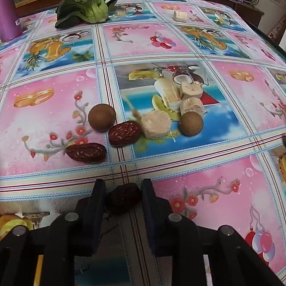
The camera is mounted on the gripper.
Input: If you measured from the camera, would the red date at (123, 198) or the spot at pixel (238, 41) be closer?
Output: the red date at (123, 198)
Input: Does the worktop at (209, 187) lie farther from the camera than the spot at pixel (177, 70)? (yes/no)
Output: no
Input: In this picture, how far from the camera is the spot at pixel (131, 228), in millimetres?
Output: about 112 mm
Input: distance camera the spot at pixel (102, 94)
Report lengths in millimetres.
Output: about 175 mm
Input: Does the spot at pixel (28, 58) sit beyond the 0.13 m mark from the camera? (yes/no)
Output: yes
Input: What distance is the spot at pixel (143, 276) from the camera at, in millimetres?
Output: about 94 mm
